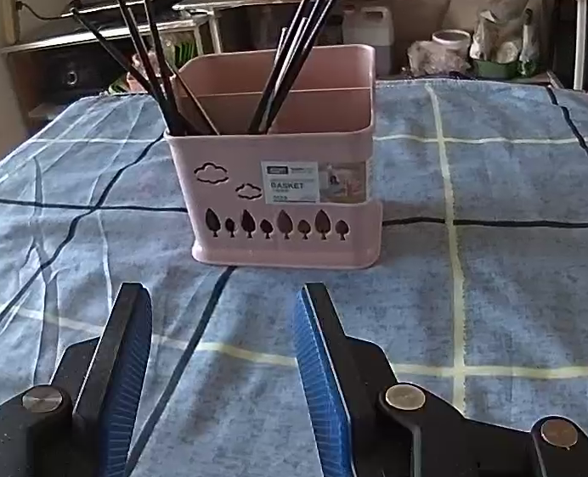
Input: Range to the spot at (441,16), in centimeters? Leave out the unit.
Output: 159.3
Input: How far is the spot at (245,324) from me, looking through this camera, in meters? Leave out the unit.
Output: 0.347
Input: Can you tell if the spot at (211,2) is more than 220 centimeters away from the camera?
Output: No
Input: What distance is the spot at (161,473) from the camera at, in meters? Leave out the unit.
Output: 0.258
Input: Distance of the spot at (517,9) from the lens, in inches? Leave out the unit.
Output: 54.7
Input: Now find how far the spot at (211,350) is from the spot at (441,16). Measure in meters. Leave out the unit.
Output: 1.595
